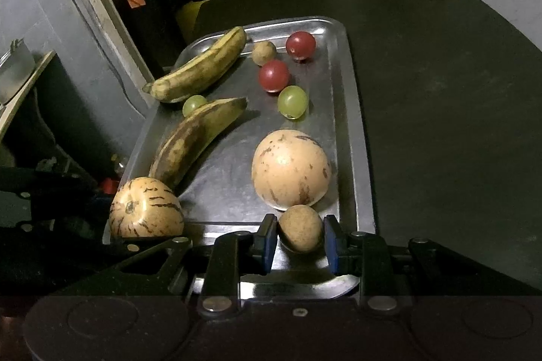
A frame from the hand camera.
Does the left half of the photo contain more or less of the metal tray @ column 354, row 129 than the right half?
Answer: less
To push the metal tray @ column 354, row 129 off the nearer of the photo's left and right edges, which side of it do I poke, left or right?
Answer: left
